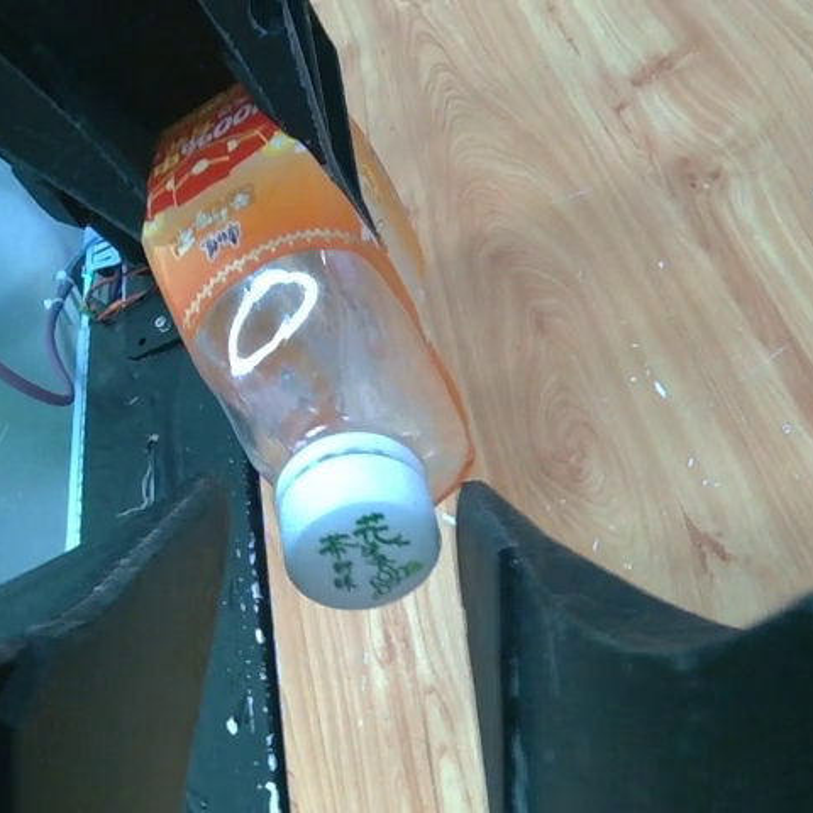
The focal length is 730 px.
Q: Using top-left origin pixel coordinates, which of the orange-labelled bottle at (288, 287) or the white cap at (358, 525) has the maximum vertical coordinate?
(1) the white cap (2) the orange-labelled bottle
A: 1
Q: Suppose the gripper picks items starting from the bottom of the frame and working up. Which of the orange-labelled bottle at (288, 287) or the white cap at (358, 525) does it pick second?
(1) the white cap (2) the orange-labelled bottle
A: 2
